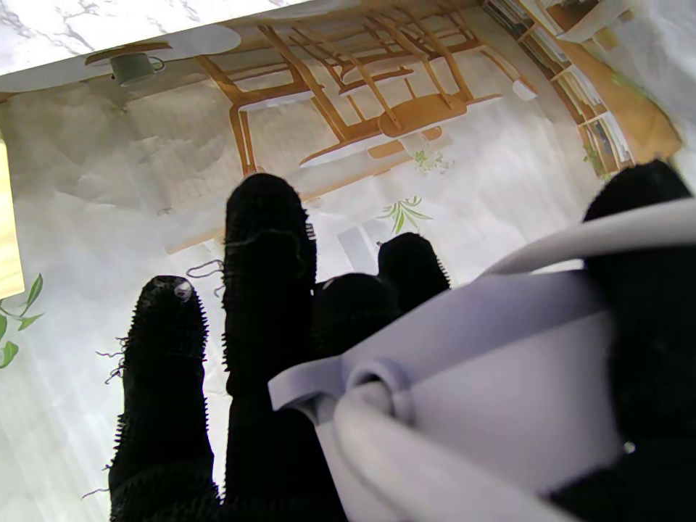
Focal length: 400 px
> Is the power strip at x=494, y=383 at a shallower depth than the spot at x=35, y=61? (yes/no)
Yes.
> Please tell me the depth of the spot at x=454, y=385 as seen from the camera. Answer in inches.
2.6
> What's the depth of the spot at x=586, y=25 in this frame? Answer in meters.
0.953
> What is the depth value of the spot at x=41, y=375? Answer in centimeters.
51.4
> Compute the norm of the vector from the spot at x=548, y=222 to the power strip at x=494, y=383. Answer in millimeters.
718
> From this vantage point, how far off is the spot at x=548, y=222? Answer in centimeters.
69.1
